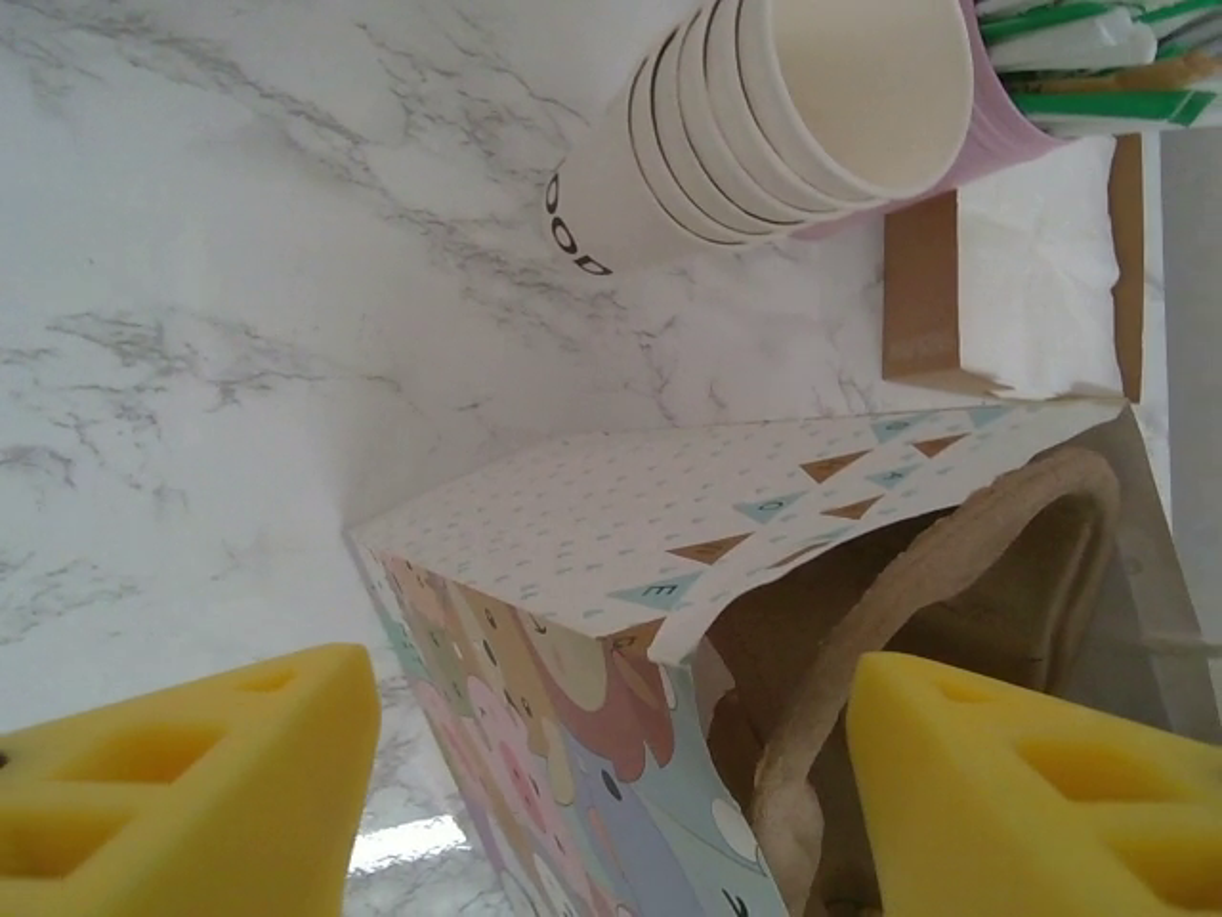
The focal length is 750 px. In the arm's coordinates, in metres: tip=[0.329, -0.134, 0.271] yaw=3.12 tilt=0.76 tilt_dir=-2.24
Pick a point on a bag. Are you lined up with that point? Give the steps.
Bag: at (575, 554)
Going straight down, the gripper lands at: (320, 558)
Gap right in the image ≈ 0.025 m
Gap up in the image ≈ 0.013 m
Image right, in the arm's axes = (cos(yaw), sin(yaw)) = (cos(3.12), sin(3.12)) = (-1.000, 0.022)
Image up, in the arm's axes = (-sin(yaw), cos(yaw)) = (-0.022, -1.000)
Move = gap right * image right + gap up * image up = 0.025 * (-1.000, 0.022) + 0.013 * (-0.022, -1.000) = (-0.025, -0.012) m
New position = tip + move = (0.329, -0.134) + (-0.025, -0.012) = (0.304, -0.146) m
Length of the move = sqrt((-0.025)^2 + (-0.012)^2) = 0.028 m
Lined up (within 0.02 m)? 0.028 >= 0.02, so no
